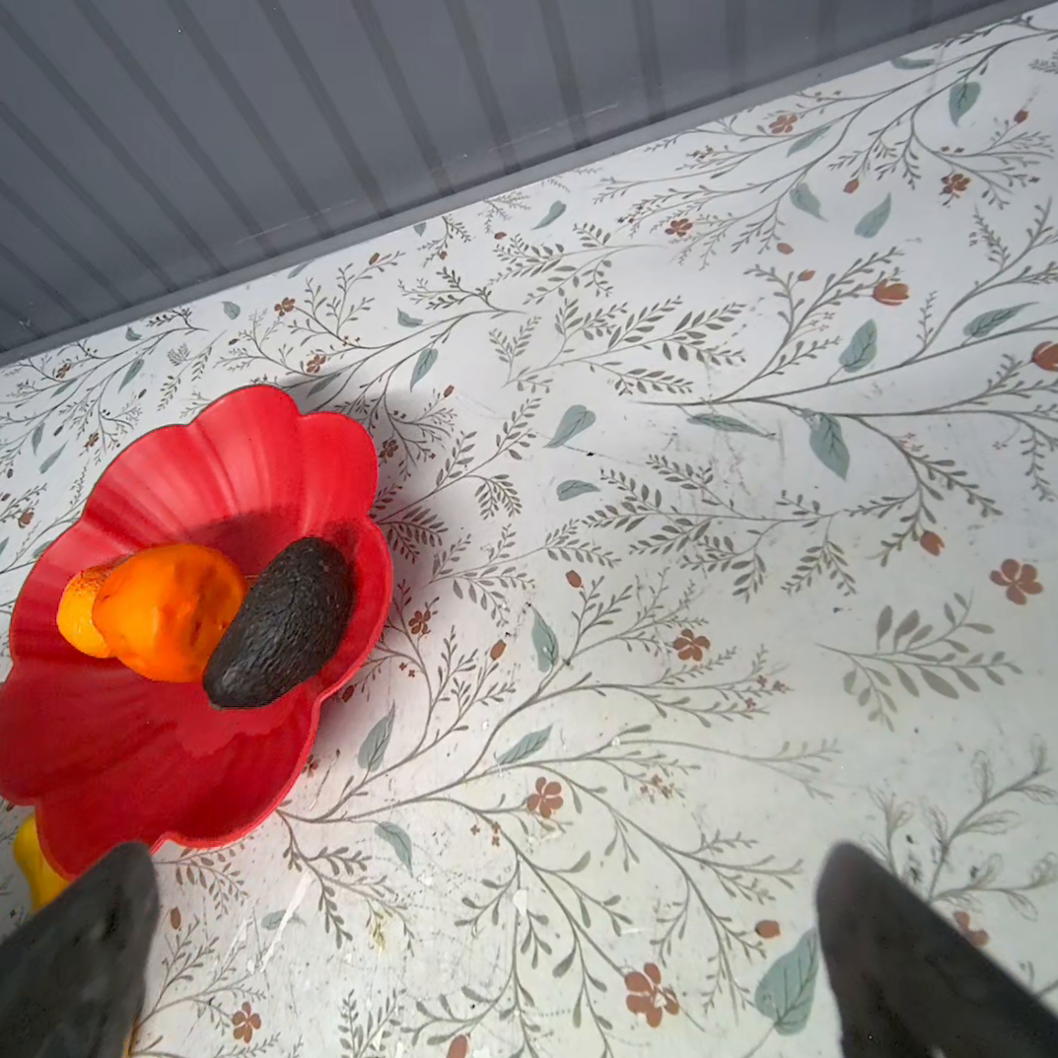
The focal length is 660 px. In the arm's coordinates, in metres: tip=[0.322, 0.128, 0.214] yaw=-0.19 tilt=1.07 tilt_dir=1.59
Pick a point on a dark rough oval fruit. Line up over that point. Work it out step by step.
Dark rough oval fruit: pixel (282, 638)
Going straight down, the gripper lands at: (668, 927)
Offset right in the image ≈ -0.163 m
Offset up in the image ≈ 0.116 m
Image right, in the arm's axes = (cos(yaw), sin(yaw)) = (cos(-0.19), sin(-0.19)) = (0.982, -0.189)
Image up, in the arm's axes = (-sin(yaw), cos(yaw)) = (0.189, 0.982)
Move = offset right · image right + offset up · image up = -0.163 · (0.982, -0.189) + 0.116 · (0.189, 0.982) = (-0.138, 0.145) m
Goal = tip + move = (0.322, 0.128) + (-0.138, 0.145) = (0.184, 0.273) m
Length of the move = √((-0.138)² + 0.145²) = 0.200 m
Lined up already (within 0.02 m)? 0.200 ≥ 0.02, so no
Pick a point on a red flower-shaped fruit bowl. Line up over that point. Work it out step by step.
Red flower-shaped fruit bowl: pixel (111, 749)
Going straight down, the gripper lands at: (668, 927)
Offset right in the image ≈ -0.292 m
Offset up in the image ≈ 0.085 m
Image right, in the arm's axes = (cos(yaw), sin(yaw)) = (cos(-0.19), sin(-0.19)) = (0.982, -0.189)
Image up, in the arm's axes = (-sin(yaw), cos(yaw)) = (0.189, 0.982)
Move = offset right · image right + offset up · image up = -0.292 · (0.982, -0.189) + 0.085 · (0.189, 0.982) = (-0.271, 0.139) m
Goal = tip + move = (0.322, 0.128) + (-0.271, 0.139) = (0.051, 0.267) m
Length of the move = √((-0.271)² + 0.139²) = 0.305 m
Lined up already (within 0.02 m)? 0.305 ≥ 0.02, so no
